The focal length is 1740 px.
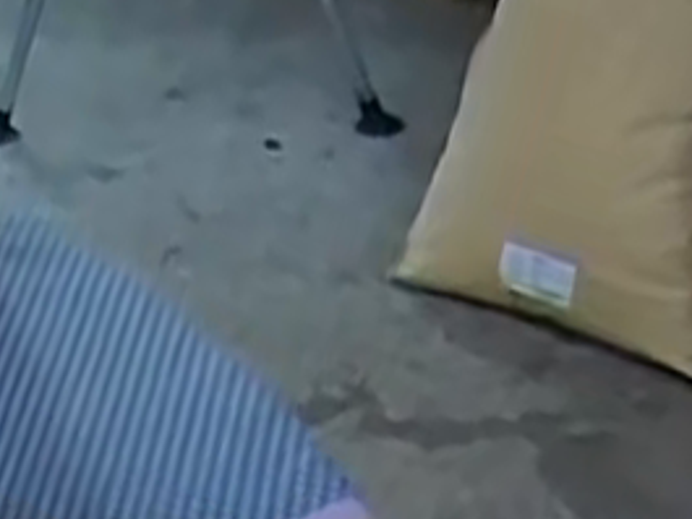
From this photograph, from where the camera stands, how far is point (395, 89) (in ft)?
9.511

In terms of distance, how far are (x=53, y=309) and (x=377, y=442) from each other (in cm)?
138.8

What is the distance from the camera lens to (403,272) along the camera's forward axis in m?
2.338

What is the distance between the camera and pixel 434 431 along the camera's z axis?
78.55 inches

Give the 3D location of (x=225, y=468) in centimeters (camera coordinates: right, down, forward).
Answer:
(-3.8, 6.6, 54.7)

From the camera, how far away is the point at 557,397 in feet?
6.693

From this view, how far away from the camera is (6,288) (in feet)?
2.039

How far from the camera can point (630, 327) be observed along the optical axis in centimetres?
210.0

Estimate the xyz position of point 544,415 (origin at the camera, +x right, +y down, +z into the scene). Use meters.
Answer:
(0.227, 0.180, 2.003)

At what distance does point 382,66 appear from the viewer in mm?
2944

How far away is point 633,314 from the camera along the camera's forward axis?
81.91 inches

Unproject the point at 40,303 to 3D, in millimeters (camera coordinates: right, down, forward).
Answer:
(-109, 16, 613)

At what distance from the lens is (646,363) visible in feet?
6.942
